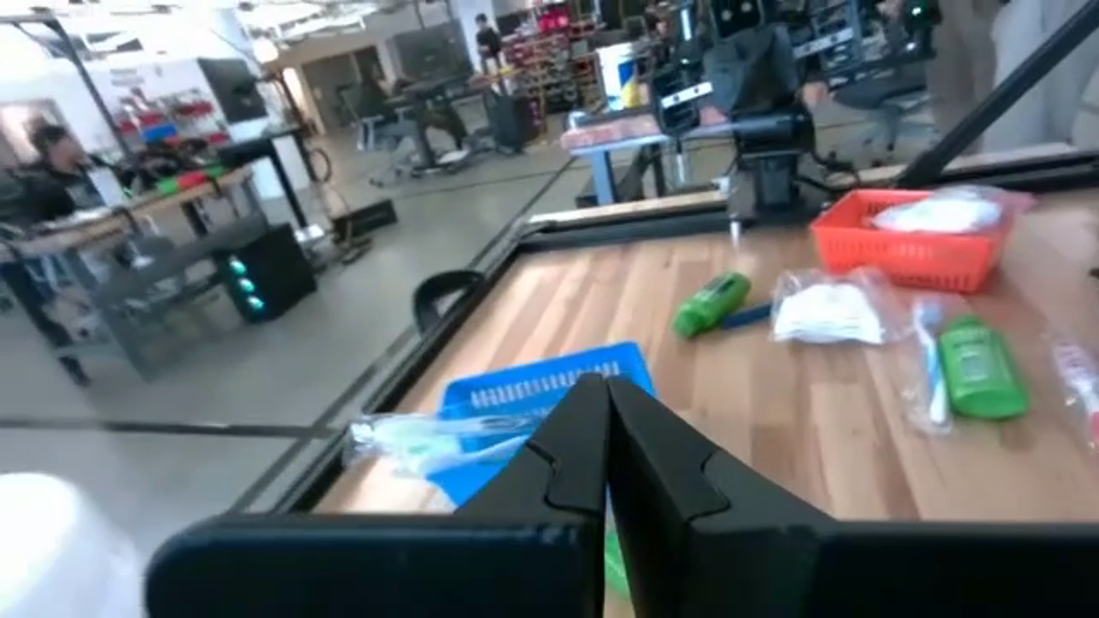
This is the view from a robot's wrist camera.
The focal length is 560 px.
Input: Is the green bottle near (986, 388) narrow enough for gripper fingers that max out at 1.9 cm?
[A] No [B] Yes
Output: A
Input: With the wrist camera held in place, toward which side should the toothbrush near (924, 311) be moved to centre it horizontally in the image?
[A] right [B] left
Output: B
